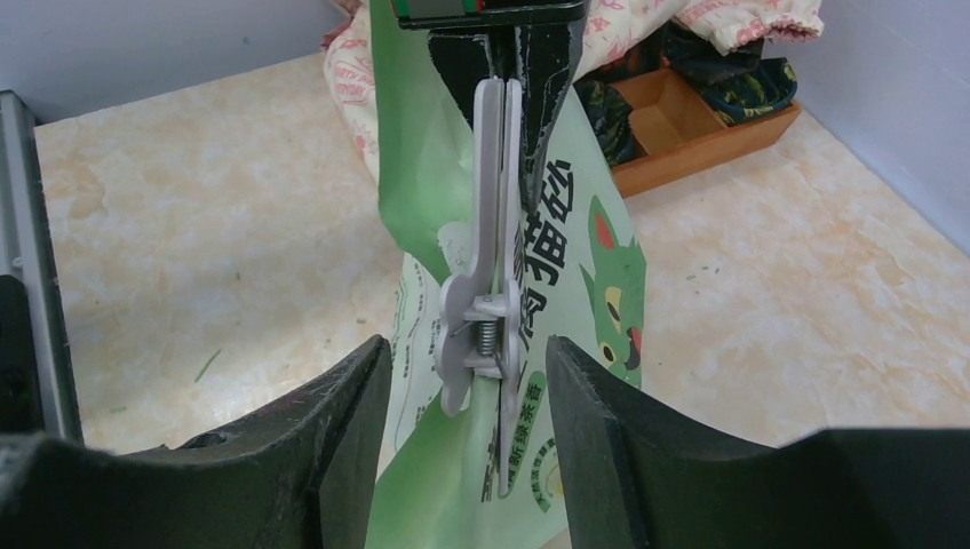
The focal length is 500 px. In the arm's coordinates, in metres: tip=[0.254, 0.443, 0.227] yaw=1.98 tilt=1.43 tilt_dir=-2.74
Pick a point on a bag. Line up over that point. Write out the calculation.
Bag: at (583, 263)
Spot straight below the gripper: (467, 370)
Error right in the picture ≈ 0.059 m
Error up in the picture ≈ 0.076 m
Picture right, in the arm's axes = (cos(yaw), sin(yaw)) = (cos(1.98), sin(1.98)) = (-0.398, 0.917)
Picture up, in the arm's axes = (-sin(yaw), cos(yaw)) = (-0.917, -0.398)
Move = error right × picture right + error up × picture up = 0.059 × (-0.398, 0.917) + 0.076 × (-0.917, -0.398) = (-0.093, 0.024) m
New position = tip + move = (0.254, 0.443) + (-0.093, 0.024) = (0.161, 0.467) m
Length of the move = √((-0.093)² + 0.024²) = 0.096 m
Lined up before the move (within 0.02 m)? 0.096 ≥ 0.02, so no
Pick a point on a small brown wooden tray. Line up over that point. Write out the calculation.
Small brown wooden tray: at (698, 126)
Spot straight below the gripper: (467, 370)
Error right in the picture ≈ 0.219 m
Error up in the picture ≈ 0.304 m
Picture right, in the arm's axes = (cos(yaw), sin(yaw)) = (cos(1.98), sin(1.98)) = (-0.398, 0.917)
Picture up, in the arm's axes = (-sin(yaw), cos(yaw)) = (-0.917, -0.398)
Move = error right × picture right + error up × picture up = 0.219 × (-0.398, 0.917) + 0.304 × (-0.917, -0.398) = (-0.366, 0.080) m
New position = tip + move = (0.254, 0.443) + (-0.366, 0.080) = (-0.112, 0.523) m
Length of the move = √((-0.366)² + 0.080²) = 0.375 m
Lined up before the move (within 0.02 m)? 0.375 ≥ 0.02, so no
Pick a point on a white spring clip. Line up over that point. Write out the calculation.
White spring clip: at (490, 286)
Spot straight below the gripper: (467, 370)
Error right in the picture ≈ 0.006 m
Error up in the picture ≈ 0.025 m
Picture right, in the arm's axes = (cos(yaw), sin(yaw)) = (cos(1.98), sin(1.98)) = (-0.398, 0.917)
Picture up, in the arm's axes = (-sin(yaw), cos(yaw)) = (-0.917, -0.398)
Move = error right × picture right + error up × picture up = 0.006 × (-0.398, 0.917) + 0.025 × (-0.917, -0.398) = (-0.025, -0.004) m
New position = tip + move = (0.254, 0.443) + (-0.025, -0.004) = (0.229, 0.439) m
Length of the move = √((-0.025)² + (-0.004)²) = 0.025 m
Lined up before the move (within 0.02 m)? 0.025 ≥ 0.02, so no
